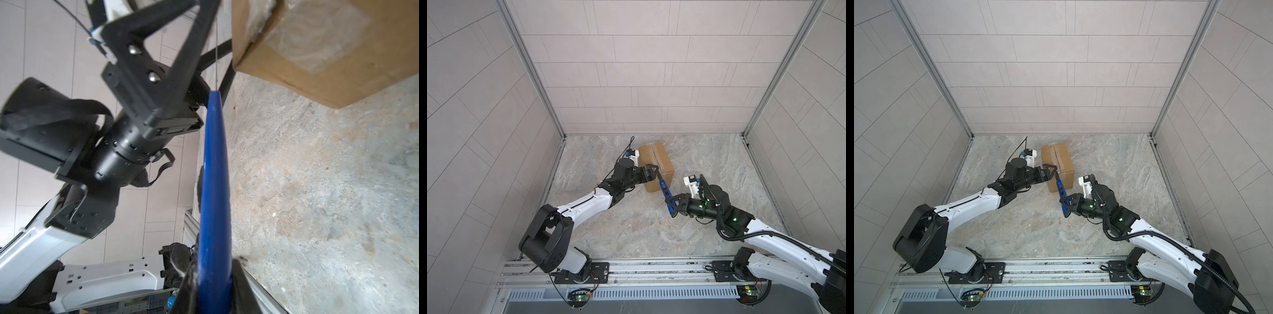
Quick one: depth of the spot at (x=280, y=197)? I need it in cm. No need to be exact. 30 centimeters
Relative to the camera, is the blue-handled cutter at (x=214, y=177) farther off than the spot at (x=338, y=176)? no
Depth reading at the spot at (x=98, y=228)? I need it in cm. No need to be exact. 23 centimeters
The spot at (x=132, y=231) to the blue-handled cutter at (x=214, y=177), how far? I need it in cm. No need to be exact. 70 centimeters
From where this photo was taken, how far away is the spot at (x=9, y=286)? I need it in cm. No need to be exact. 24 centimeters
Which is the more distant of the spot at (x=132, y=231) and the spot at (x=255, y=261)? the spot at (x=132, y=231)
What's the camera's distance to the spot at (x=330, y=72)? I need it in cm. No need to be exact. 16 centimeters
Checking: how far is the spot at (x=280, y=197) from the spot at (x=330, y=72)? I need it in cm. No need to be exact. 19 centimeters
